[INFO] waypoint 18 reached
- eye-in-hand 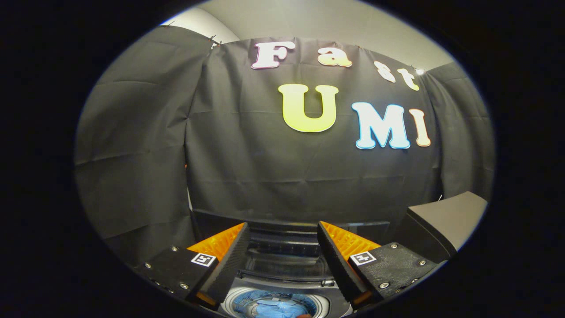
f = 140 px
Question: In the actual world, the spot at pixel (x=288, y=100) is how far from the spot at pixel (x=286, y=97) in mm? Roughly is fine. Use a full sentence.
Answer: In the real scene, the spot at pixel (x=288, y=100) and the spot at pixel (x=286, y=97) are separated by 17 millimeters, point to point.

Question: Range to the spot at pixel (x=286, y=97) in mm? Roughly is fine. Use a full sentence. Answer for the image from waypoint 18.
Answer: Seen from the camera, the spot at pixel (x=286, y=97) lies at a depth of 704 millimeters.

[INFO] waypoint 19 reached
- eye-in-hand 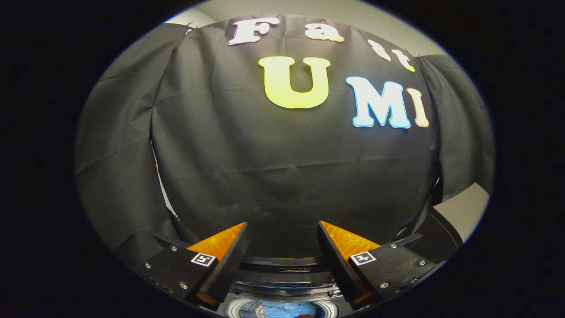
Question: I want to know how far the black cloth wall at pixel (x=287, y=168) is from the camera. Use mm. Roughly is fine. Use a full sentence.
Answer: The black cloth wall at pixel (x=287, y=168) lies at roughly 620 millimeters from the camera.

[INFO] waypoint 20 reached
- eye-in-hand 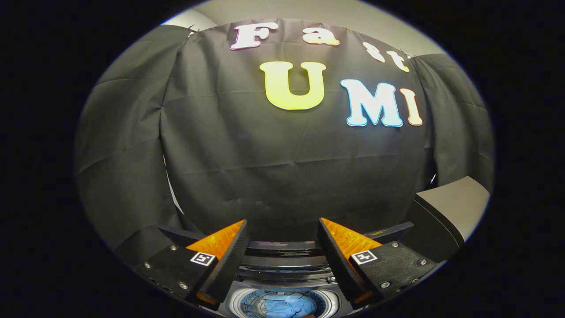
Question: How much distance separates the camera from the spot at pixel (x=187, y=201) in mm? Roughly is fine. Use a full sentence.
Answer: The camera sees the spot at pixel (x=187, y=201) at a depth of 563 millimeters.

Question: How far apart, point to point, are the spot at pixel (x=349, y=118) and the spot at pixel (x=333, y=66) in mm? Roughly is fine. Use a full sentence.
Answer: The spot at pixel (x=333, y=66) lies at a distance from the spot at pixel (x=349, y=118) of about 361 millimeters.

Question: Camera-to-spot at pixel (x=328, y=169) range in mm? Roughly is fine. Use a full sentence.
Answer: From the viewpoint of this photo, the spot at pixel (x=328, y=169) is 700 millimeters away.

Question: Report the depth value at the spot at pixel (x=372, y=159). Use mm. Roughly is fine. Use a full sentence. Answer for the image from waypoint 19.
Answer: The photo places the spot at pixel (x=372, y=159) at a depth of 622 millimeters.

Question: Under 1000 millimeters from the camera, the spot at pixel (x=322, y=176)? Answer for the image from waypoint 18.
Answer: yes

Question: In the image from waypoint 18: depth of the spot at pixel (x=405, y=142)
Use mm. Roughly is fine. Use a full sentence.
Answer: The spot at pixel (x=405, y=142) appears at a camera distance of 630 millimeters.

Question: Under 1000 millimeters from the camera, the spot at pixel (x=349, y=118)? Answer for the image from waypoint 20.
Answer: yes

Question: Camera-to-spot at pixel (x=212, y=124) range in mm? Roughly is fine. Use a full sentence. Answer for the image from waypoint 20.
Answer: The spot at pixel (x=212, y=124) lies at roughly 553 millimeters from the camera.

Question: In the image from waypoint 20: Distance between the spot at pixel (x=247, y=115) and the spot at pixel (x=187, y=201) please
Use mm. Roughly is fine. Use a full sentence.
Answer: The direct distance between the spot at pixel (x=247, y=115) and the spot at pixel (x=187, y=201) works out to 555 millimeters.

